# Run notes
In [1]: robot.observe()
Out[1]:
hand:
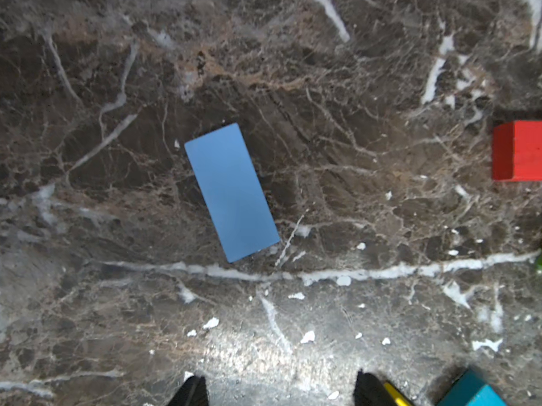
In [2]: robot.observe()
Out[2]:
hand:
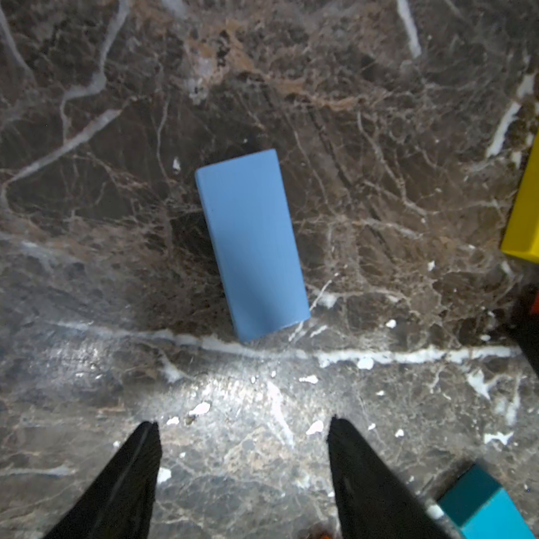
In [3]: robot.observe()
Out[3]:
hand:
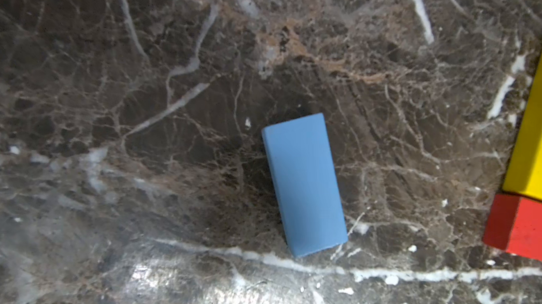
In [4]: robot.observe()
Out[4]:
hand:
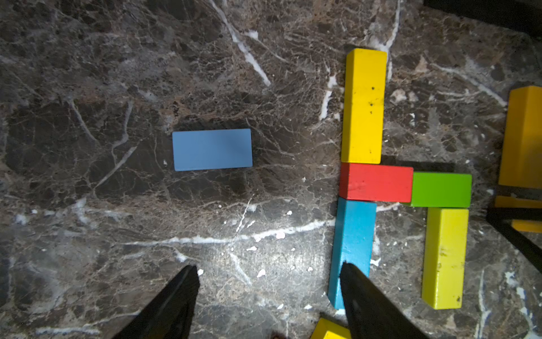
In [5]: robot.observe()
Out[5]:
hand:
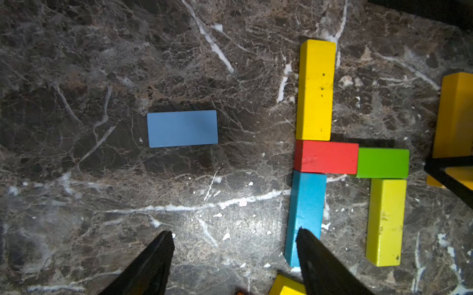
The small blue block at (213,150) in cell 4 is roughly 0.029 m across.
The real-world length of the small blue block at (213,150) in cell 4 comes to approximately 0.060 m.
